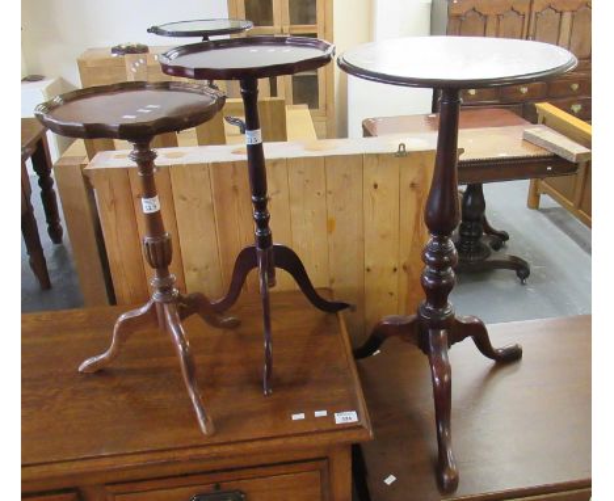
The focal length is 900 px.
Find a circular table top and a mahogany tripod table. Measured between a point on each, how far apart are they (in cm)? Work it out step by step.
Circular table top: pixel (455, 60), depth: about 153.4 cm
Mahogany tripod table: pixel (444, 190), depth: about 160.6 cm
Offset across the image: about 21.6 cm
Depth offset = 160.6 - 153.4 = 7.2 cm
Total distance = sqrt(offset across the image^2 + depth offset^2) = sqrt(21.6^2 + 7.2^2) = 22.8 cm
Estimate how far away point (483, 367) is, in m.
1.856
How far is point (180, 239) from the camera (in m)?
1.824
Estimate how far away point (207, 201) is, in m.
1.791
